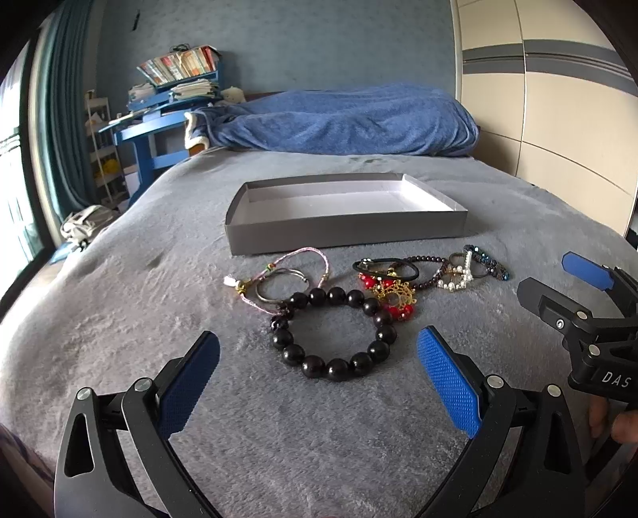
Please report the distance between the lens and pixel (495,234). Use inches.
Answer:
11.7
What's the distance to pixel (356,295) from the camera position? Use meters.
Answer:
0.184
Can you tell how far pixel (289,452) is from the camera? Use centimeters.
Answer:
9.3
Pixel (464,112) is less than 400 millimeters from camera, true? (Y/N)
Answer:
N
